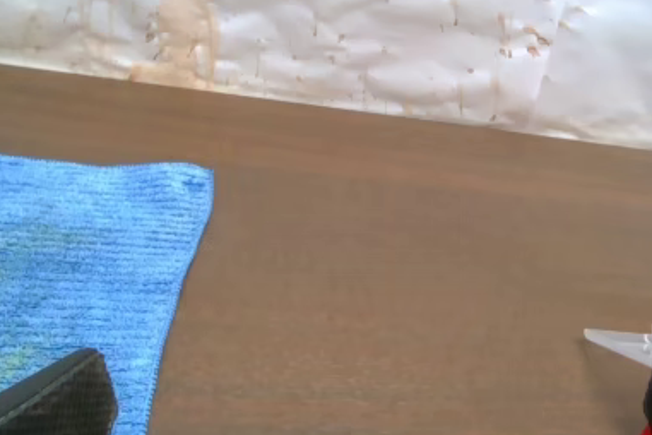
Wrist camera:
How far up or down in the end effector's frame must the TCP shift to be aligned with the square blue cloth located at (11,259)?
11.9 cm down.
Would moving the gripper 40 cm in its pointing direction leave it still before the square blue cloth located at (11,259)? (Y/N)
N.
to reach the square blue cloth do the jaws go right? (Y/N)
N.
